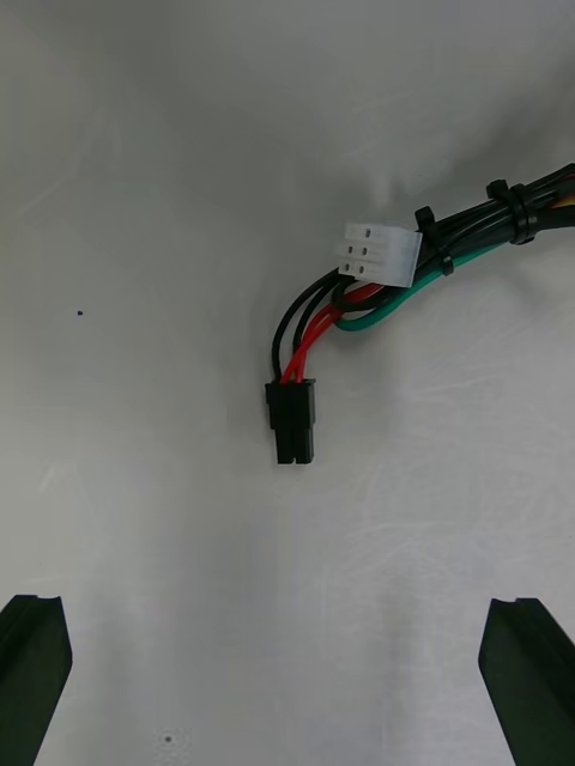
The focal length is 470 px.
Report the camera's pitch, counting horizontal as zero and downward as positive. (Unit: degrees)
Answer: 79
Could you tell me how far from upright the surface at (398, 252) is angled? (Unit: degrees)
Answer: 51
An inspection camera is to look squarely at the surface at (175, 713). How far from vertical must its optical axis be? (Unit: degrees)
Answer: 0
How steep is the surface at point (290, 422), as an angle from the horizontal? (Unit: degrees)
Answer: 6
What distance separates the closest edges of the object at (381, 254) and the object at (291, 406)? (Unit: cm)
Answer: 3.4
